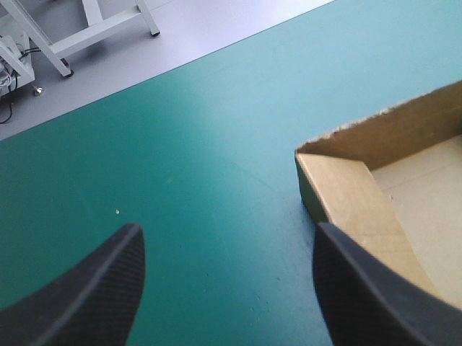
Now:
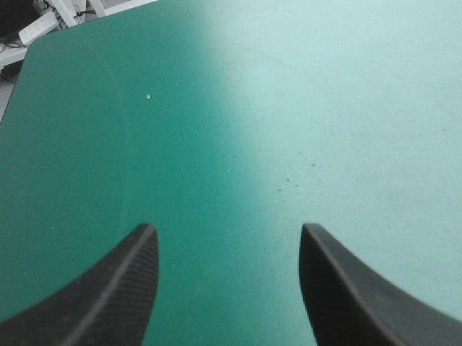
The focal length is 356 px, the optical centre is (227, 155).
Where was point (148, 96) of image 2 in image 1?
[117, 211]
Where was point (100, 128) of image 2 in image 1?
[76, 253]
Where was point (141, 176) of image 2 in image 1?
hidden
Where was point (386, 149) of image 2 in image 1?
hidden
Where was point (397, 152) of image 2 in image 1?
hidden
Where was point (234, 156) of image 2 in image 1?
[207, 277]
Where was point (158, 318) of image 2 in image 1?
out of view
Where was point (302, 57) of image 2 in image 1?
[255, 158]
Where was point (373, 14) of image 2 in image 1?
[311, 107]
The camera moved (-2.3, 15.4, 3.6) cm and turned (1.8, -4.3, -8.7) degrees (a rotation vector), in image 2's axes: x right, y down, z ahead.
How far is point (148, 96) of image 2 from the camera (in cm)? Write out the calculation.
Same point in image 1: (117, 211)
Lens distortion: small
With the camera's turn undone = (117, 211) rotated by (-1.8, 4.3, 8.7) degrees = (137, 206)
Disparity in y = 206 − 96 = 110 px
Pixels from centre = 206 − 155 = 51 px
Depth = (focal length × move down − pixels from centre × move ahead) / disparity = (356 × 15.4 − 51 × 3.6) / 110 = (5482.4 − 183.6) / 110 = 5298.8 / 110 = 48.2 cm
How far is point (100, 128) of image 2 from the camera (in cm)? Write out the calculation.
Same point in image 1: (76, 253)
Lens distortion: small
With the camera's turn undone = (76, 253) rotated by (-1.8, 4.3, 8.7) degrees = (92, 240)
Disparity in y = 240 − 128 = 112 px
Pixels from centre = 240 − 155 = 85 px
Depth = (focal length × move down − pixels from centre × move ahead) / disparity = (356 × 15.4 − 85 × 3.6) / 112 = (5482.4 − 306) / 112 = 5176.4 / 112 = 46.2 cm
